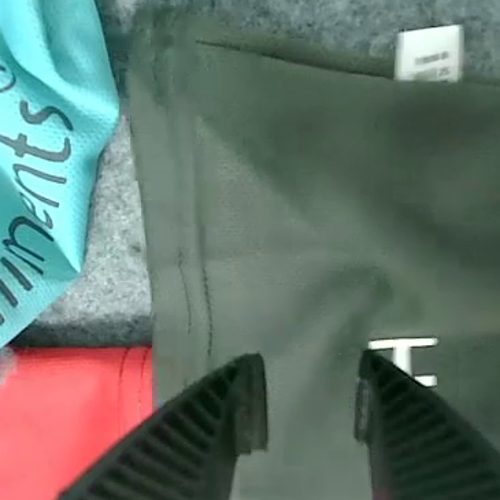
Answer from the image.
How wide does the hand have to open to take the small white label near (432,52) in centimetres?

1.8 cm

Camera distance of the small white label near (432,52) in centimetres?

17.4 cm

What's the depth to the red T-shirt near (6,447) in centimetres?

19.5 cm

